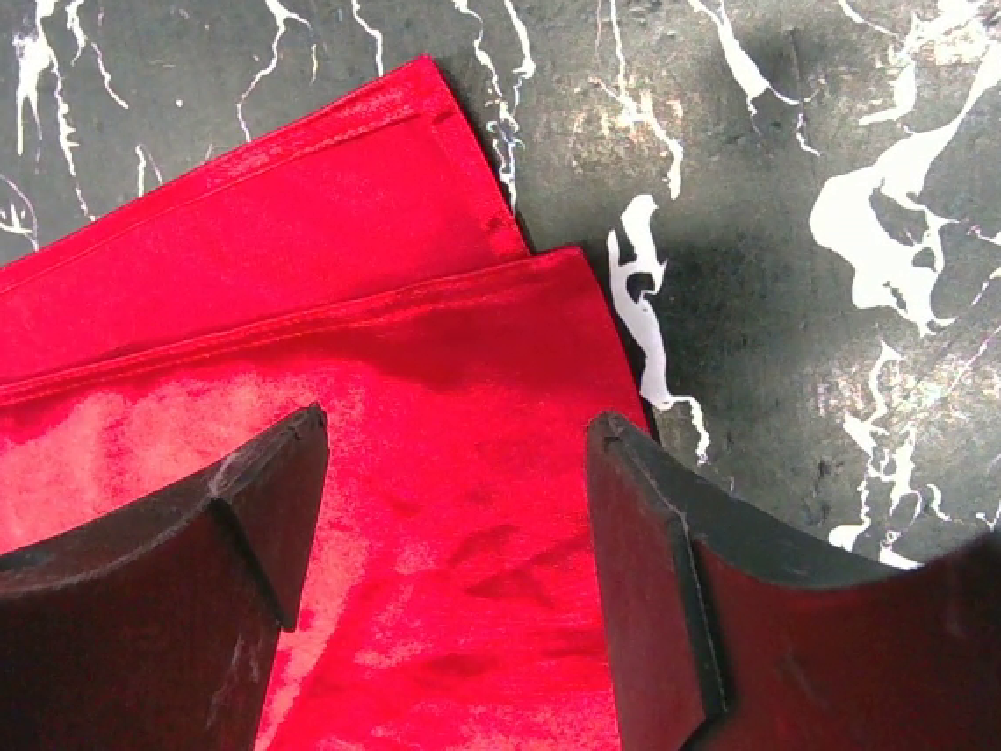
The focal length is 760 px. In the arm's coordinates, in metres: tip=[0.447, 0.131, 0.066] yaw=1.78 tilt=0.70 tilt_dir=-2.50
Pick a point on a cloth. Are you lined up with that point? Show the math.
Cloth: pixel (320, 276)
Going straight down, the gripper lands at: (521, 361)
Gap right in the picture ~ -0.055 m
Gap up in the picture ~ 0.020 m
Picture right, in the arm's axes = (cos(yaw), sin(yaw)) = (cos(1.78), sin(1.78)) = (-0.208, 0.978)
Picture up, in the arm's axes = (-sin(yaw), cos(yaw)) = (-0.978, -0.208)
Move = gap right * picture right + gap up * picture up = -0.055 * (-0.208, 0.978) + 0.020 * (-0.978, -0.208) = (-0.008, -0.058) m
New position = tip + move = (0.447, 0.131) + (-0.008, -0.058) = (0.439, 0.073) m
Length of the move = sqrt((-0.008)**2 + (-0.058)**2) = 0.059 m
Lined up (within 0.02 m)? 0.059 >= 0.02, so no
